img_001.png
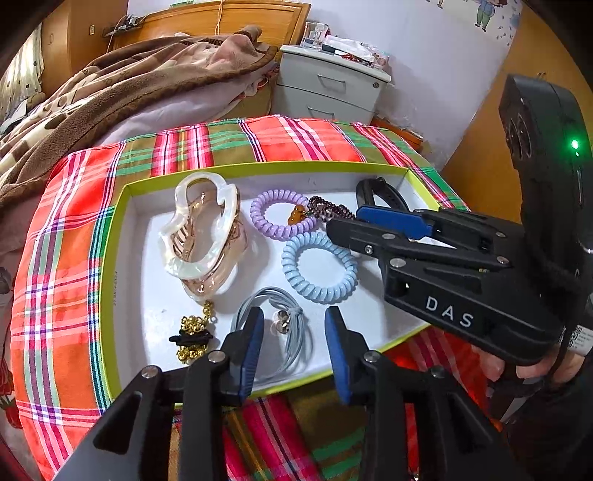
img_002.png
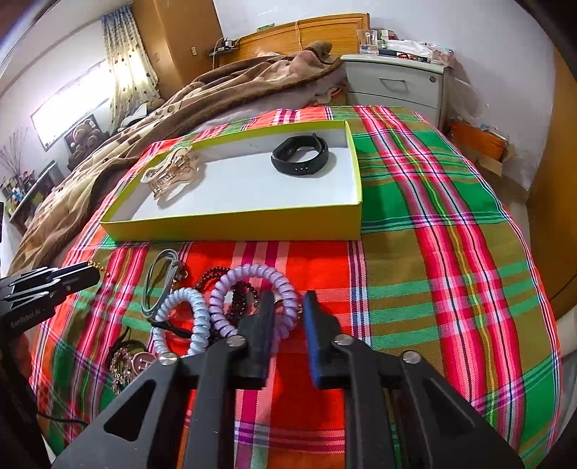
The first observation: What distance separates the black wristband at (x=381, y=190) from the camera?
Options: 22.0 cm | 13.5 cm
22.0 cm
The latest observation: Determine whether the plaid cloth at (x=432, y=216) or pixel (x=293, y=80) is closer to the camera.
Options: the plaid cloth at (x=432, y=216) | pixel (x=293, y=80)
the plaid cloth at (x=432, y=216)
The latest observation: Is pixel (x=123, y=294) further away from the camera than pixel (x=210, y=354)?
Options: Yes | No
Yes
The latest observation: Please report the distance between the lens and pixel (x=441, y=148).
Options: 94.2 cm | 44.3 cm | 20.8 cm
20.8 cm
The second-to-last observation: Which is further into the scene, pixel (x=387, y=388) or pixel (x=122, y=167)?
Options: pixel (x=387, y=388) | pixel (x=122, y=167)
pixel (x=122, y=167)
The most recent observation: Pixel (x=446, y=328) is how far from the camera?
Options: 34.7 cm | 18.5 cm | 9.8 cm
9.8 cm
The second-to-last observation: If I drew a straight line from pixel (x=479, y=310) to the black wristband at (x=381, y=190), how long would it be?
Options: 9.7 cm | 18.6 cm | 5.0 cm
18.6 cm
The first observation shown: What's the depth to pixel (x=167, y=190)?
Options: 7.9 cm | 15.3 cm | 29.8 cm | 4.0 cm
15.3 cm
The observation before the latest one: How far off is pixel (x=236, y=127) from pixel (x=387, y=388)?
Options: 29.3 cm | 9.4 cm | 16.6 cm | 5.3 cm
29.3 cm
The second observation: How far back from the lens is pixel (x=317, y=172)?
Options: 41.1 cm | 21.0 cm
21.0 cm
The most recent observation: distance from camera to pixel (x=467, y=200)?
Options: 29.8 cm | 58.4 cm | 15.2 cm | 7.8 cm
15.2 cm
